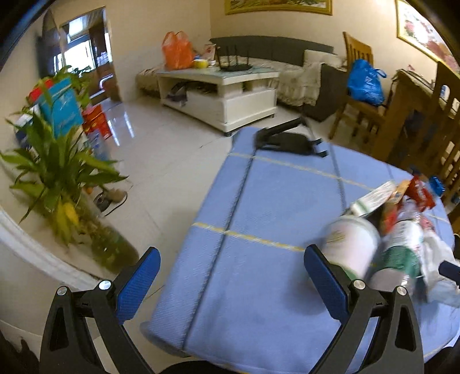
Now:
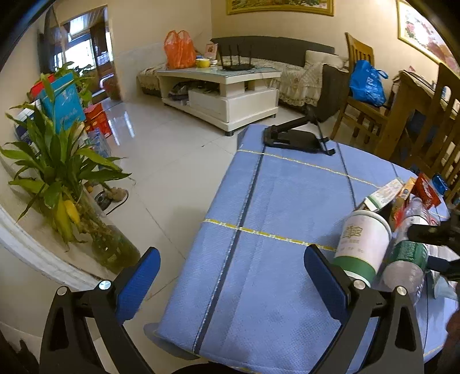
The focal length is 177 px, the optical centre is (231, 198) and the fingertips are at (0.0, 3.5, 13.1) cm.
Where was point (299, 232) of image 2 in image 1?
[285, 235]
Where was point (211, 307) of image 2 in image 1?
[196, 307]
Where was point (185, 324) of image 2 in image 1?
[173, 322]
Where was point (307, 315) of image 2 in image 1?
[288, 318]
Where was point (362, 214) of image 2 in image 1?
[346, 219]
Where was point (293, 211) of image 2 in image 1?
[280, 214]
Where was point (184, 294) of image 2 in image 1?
[172, 295]
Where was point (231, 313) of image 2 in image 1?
[215, 313]
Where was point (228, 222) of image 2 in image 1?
[216, 225]
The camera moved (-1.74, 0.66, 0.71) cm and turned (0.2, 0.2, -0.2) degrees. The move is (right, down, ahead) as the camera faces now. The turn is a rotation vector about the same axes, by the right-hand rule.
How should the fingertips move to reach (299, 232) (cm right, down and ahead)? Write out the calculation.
Same point in image 1: (285, 235)
Lens distortion: too large to triangulate
Depth ≈ 20.3 cm
Right of the camera ≈ 8.4 cm
Down from the camera ≈ 4.2 cm
Offset = (right, down, depth) − fingertips = (8.4, 4.2, 20.3) − (0.0, 3.5, 13.1) = (8.4, 0.7, 7.2) cm
Would the fingertips close on that exact spot? no
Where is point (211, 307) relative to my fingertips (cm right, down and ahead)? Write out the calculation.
Same point in image 1: (196, 307)
Lens distortion: too large to triangulate
Depth ≈ 14.9 cm
Right of the camera ≈ -2.0 cm
Down from the camera ≈ 10.8 cm
Offset = (right, down, depth) − fingertips = (-2.0, 10.8, 14.9) − (0.0, 3.5, 13.1) = (-2.0, 7.3, 1.8) cm
Would the fingertips close on that exact spot? no
